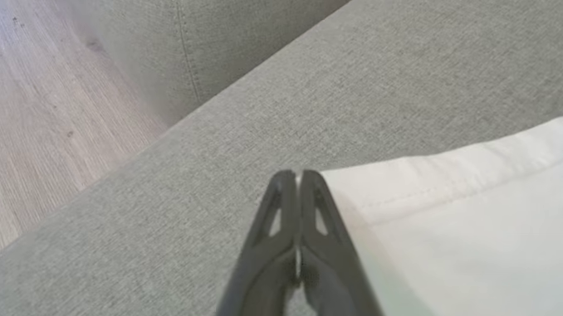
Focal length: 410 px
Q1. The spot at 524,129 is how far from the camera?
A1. Roughly 16.6 cm.

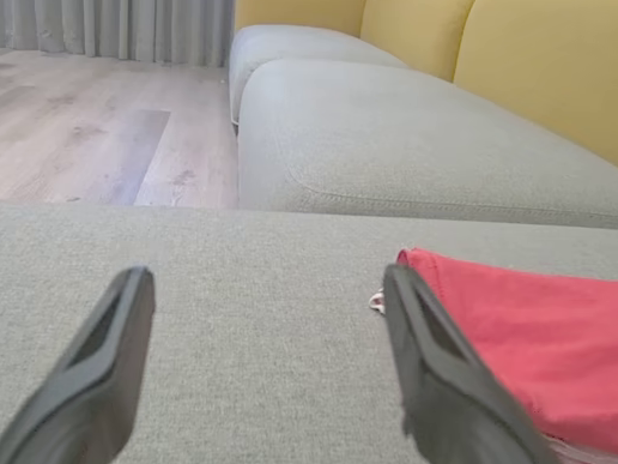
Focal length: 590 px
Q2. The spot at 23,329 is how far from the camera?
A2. Roughly 29.0 cm.

